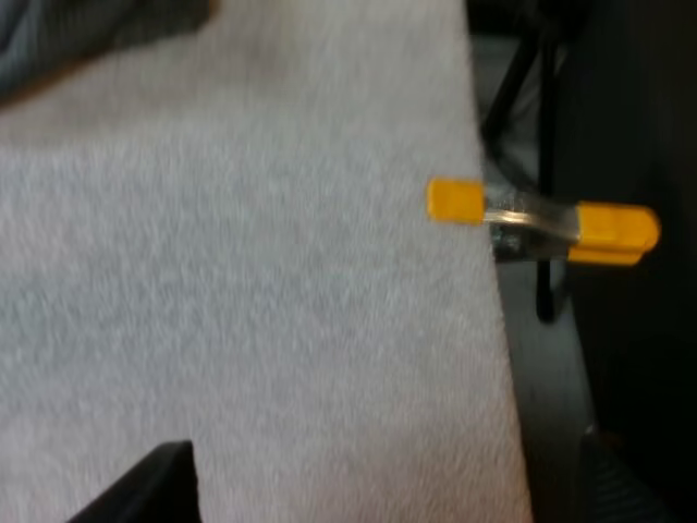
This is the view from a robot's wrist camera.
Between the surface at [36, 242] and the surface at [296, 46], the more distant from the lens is the surface at [296, 46].
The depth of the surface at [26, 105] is 40 cm.
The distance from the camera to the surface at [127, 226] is 38 cm.
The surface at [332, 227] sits 40 cm from the camera.
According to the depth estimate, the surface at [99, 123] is 40 cm from the camera.
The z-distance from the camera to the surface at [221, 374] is 35 cm.
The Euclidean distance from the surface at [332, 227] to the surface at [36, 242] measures 17 cm.
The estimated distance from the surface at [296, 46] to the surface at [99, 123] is 14 cm.
